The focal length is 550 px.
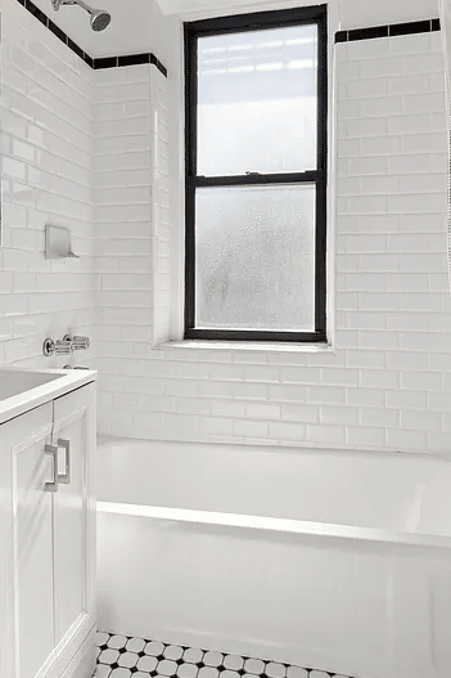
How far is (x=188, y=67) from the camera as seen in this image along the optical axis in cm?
281

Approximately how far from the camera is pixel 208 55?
278cm

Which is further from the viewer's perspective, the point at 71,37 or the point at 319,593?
the point at 71,37

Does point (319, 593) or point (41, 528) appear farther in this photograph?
point (319, 593)

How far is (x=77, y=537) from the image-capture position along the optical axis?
61.2 inches

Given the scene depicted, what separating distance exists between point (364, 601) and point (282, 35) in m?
2.50

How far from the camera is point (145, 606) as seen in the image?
1.81m

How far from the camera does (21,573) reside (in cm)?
127

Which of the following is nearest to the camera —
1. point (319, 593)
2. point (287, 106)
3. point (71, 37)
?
point (319, 593)

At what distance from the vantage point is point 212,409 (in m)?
2.68

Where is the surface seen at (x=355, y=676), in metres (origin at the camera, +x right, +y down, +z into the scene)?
(0.37, 0.98, 1.74)

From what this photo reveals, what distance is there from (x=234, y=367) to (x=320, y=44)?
1646mm

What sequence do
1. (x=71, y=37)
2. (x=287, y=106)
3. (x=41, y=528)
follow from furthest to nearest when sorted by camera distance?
(x=287, y=106) → (x=71, y=37) → (x=41, y=528)

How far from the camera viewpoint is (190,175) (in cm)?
286

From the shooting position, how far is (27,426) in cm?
125

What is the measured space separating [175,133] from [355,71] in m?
0.93

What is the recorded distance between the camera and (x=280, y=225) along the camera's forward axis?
279 cm

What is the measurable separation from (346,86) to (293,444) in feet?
5.32

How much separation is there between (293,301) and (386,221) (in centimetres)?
61

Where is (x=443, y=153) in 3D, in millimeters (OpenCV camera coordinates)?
(924, -788, 2330)

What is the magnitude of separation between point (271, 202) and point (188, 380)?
989 millimetres

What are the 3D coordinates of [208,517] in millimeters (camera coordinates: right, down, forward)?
(-53, 525, 1702)

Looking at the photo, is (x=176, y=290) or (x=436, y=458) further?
(x=176, y=290)
